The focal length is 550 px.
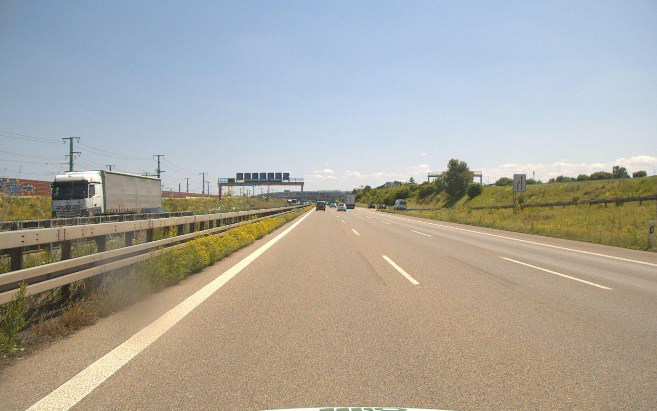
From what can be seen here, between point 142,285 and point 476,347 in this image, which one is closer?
point 476,347

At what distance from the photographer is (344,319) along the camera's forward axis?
7379 mm

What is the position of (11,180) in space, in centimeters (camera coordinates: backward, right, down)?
(-6709, -3917, -254)

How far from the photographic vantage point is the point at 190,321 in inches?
278

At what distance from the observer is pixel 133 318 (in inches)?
284

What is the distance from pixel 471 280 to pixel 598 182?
69160mm

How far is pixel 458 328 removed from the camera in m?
6.85

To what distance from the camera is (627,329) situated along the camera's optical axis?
22.8 feet

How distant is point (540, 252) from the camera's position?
18.6 m

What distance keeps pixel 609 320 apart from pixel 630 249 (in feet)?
49.5

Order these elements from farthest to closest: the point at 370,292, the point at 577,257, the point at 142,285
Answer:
the point at 577,257 → the point at 370,292 → the point at 142,285

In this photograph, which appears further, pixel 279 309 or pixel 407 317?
pixel 279 309

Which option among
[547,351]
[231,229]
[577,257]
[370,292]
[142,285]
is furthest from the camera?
[231,229]

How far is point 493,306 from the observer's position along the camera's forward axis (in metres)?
8.45

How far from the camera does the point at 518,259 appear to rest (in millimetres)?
15879

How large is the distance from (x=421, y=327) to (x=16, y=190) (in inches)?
2887

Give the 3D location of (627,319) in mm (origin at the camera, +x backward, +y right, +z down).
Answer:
(-7541, 4007, 1524)

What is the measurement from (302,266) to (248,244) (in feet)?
22.5

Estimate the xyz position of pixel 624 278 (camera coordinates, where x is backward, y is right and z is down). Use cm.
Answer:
(-1212, 637, 159)

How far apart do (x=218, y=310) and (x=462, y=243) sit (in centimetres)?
1625

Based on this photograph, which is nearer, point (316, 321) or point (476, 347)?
point (476, 347)

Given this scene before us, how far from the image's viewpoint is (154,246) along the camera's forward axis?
1119 cm

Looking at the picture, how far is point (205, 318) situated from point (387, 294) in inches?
132
